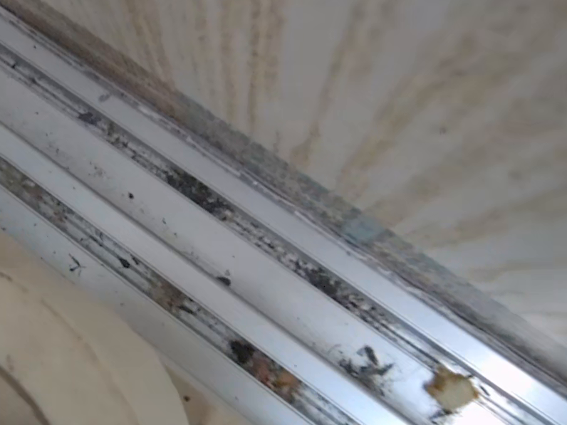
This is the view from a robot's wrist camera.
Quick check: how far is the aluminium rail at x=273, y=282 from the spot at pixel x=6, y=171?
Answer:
11.7 cm
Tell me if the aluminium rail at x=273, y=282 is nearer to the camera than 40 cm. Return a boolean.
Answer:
True
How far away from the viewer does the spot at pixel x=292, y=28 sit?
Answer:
10.2 cm
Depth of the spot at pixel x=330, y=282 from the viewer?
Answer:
20.7 cm
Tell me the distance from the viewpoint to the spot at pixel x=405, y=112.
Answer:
10.5 cm
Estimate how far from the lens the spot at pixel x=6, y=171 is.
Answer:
17.6 cm
